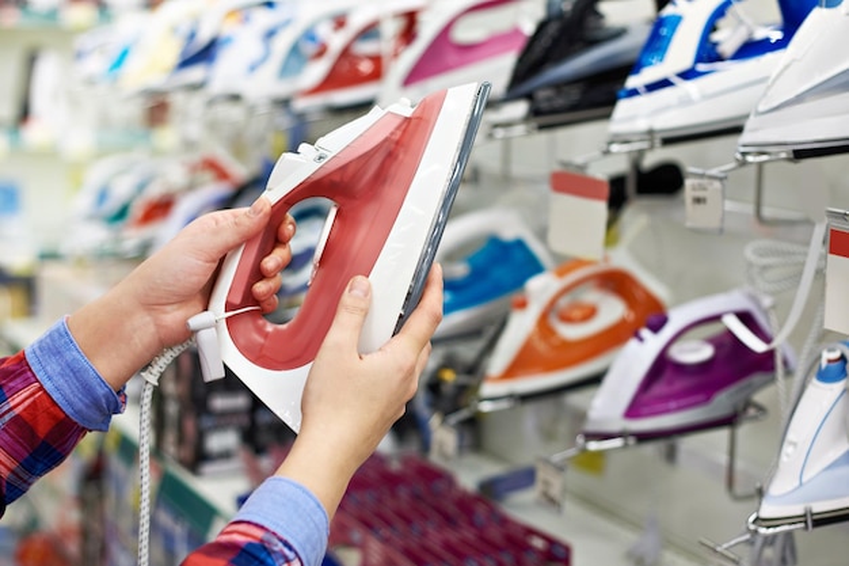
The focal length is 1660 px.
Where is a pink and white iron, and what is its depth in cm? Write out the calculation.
Position in the image: (357, 238)
Opposite edges: (216, 376), (471, 83)
Size in pixels = √((471 - 216)² + (376 - 83)²) = 388 px
Physical size ≈ 26.0 cm
Distance = focal length × physical size / size in pixels = 1660 × 26.0 / 388 = 111.2 cm
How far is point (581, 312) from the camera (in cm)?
150.4
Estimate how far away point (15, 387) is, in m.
1.159
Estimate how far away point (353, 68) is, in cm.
167.5
